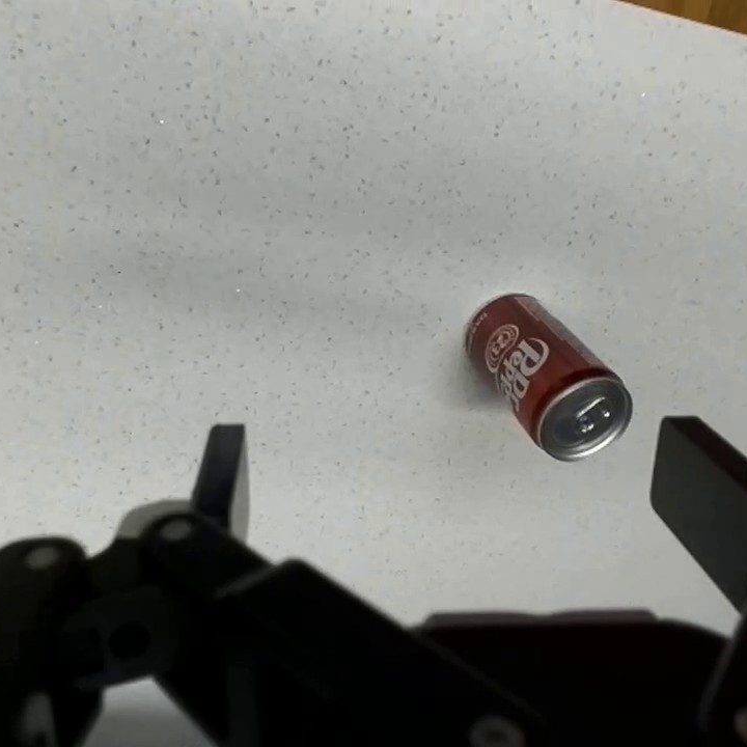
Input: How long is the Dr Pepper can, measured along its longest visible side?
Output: approximately 11.3 cm
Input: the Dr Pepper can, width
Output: approximately 5.3 cm
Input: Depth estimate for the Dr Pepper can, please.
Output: approximately 39.6 cm
